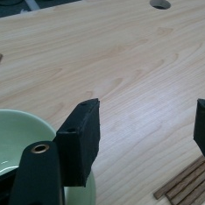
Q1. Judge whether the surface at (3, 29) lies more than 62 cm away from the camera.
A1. Nope.

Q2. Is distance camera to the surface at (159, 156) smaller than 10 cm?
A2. Nope.

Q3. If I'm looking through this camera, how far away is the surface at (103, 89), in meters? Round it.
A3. 0.27 m.

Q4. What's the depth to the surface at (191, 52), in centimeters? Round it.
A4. 32 cm.

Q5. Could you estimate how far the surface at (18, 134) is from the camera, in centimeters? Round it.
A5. 18 cm.

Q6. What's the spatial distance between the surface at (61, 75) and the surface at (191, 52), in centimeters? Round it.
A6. 23 cm.

